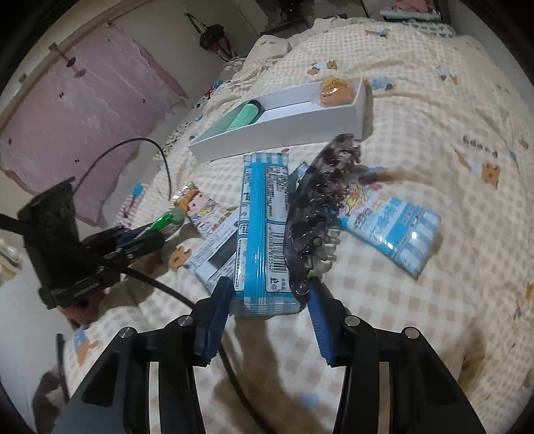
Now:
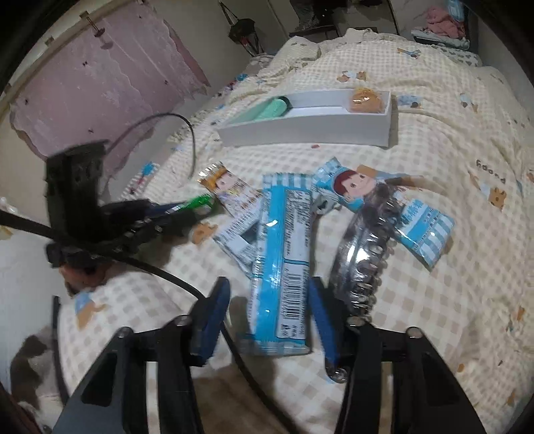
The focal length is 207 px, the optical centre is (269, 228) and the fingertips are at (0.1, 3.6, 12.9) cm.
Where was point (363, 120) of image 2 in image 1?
[333, 114]
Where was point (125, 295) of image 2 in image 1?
[113, 331]
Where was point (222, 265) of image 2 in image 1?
[196, 292]
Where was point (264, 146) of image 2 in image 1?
[236, 157]
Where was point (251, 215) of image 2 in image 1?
[218, 238]
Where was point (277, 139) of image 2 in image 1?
[248, 148]
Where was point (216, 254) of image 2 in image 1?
[190, 281]
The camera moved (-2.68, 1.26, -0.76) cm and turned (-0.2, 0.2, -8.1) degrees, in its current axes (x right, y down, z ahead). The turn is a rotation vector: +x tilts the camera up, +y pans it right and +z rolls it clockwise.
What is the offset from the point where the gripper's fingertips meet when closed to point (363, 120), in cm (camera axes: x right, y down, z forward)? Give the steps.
In image 1: (333, 114)
Lens distortion: too large to triangulate
Estimated depth ≈ 18.7 cm
Right of the camera ≈ 10.3 cm
Down from the camera ≈ -11.9 cm
From the fingertips = (right, down, depth) − fingertips = (10.3, -11.9, 18.7) − (0.1, 3.6, 12.9) = (10.2, -15.5, 5.8) cm
Between the fingers? no
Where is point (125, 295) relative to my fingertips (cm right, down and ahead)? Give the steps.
In image 1: (113, 331)
Lens distortion: too large to triangulate
Estimated depth ≈ 12.3 cm
Right of the camera ≈ -11.0 cm
Down from the camera ≈ 5.1 cm
From the fingertips = (right, down, depth) − fingertips = (-11.0, 5.1, 12.3) − (0.1, 3.6, 12.9) = (-11.1, 1.5, -0.6) cm
Between the fingers? no
